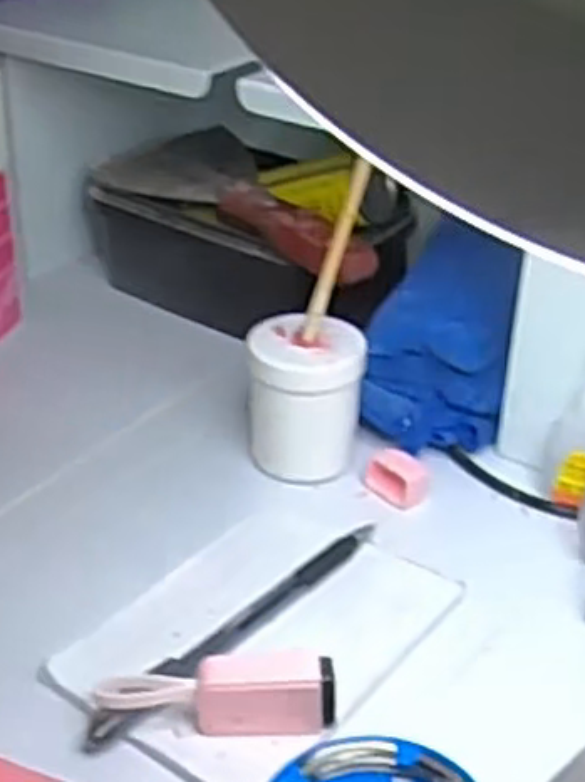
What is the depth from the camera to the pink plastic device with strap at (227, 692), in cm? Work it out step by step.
Edge pixels: (91, 697), (335, 691)
Actual size across the view: about 8.7 cm
Apparent size = sqrt((335 - 91)^2 + (697 - 691)^2) = 244 px
Focal length: about 1100 px
Distance = focal length * actual size / apparent size = 1100 * 8.7 / 244 = 39.2 cm
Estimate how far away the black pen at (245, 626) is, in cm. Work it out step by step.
Edge pixels: (83, 743), (369, 526)
Actual size across the view: about 14.3 cm
Apparent size = sqrt((369 - 83)^2 + (743 - 526)^2) = 359 px
Distance = focal length * actual size / apparent size = 1100 * 14.3 / 359 = 43.8 cm
